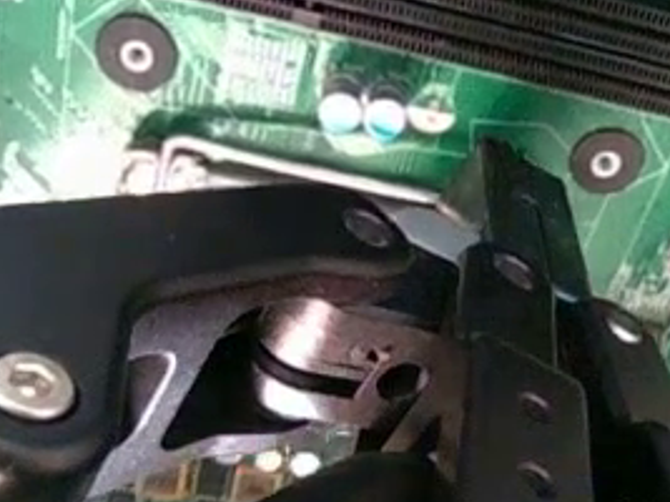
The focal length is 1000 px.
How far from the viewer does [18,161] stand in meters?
0.16

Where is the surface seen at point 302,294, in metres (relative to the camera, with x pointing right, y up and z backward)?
(-0.003, -0.005, -0.109)

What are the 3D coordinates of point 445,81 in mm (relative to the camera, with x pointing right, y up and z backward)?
(17, 26, -152)

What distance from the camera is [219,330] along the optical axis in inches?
4.05

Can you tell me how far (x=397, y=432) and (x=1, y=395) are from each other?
0.05m

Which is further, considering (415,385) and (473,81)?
(473,81)

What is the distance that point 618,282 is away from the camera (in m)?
0.17

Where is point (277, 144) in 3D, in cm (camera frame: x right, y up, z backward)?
(-0.9, 1.7, -16.0)

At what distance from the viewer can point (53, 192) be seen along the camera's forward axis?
16.6cm

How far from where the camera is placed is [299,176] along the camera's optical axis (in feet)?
0.53

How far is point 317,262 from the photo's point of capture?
0.11 meters

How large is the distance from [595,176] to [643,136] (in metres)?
0.01

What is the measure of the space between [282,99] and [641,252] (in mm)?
67

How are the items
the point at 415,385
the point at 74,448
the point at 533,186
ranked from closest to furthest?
the point at 74,448 < the point at 415,385 < the point at 533,186

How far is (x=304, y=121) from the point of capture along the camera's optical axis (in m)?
0.16

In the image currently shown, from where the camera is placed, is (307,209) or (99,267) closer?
(99,267)

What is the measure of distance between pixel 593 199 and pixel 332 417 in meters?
0.07

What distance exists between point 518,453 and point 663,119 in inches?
3.41

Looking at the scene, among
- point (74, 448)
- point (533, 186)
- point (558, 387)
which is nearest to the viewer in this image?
point (74, 448)

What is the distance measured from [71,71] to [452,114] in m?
0.06

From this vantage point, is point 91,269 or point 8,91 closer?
point 91,269

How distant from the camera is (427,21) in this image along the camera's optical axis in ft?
0.46

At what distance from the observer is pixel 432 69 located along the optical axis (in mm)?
151
